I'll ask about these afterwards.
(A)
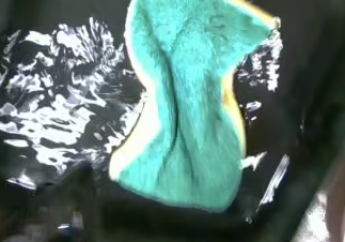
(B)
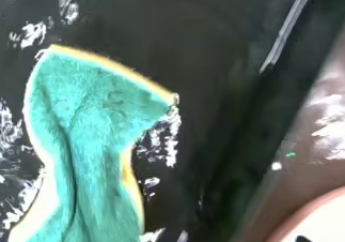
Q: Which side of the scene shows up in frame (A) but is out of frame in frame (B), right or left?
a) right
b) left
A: b
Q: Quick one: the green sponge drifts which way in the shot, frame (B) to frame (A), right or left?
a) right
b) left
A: a
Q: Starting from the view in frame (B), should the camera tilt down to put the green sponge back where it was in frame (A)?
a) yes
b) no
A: a
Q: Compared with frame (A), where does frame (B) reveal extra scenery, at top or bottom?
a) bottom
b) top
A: b
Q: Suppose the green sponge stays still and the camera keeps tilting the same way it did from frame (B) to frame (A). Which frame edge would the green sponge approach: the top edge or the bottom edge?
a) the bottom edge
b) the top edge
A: b
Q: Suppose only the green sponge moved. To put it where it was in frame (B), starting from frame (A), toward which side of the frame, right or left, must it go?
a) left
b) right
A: a
